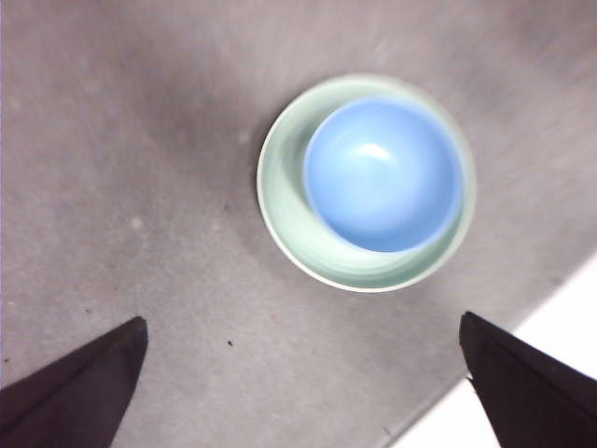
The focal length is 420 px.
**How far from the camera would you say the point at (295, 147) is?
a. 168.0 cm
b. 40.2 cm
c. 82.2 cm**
b

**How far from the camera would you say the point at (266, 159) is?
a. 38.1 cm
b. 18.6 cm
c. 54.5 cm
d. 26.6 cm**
a

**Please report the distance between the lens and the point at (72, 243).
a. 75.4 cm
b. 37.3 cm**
b

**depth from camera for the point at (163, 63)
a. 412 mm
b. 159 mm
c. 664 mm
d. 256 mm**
a

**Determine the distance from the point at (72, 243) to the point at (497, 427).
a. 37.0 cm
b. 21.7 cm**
a

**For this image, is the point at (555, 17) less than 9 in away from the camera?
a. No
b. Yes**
a

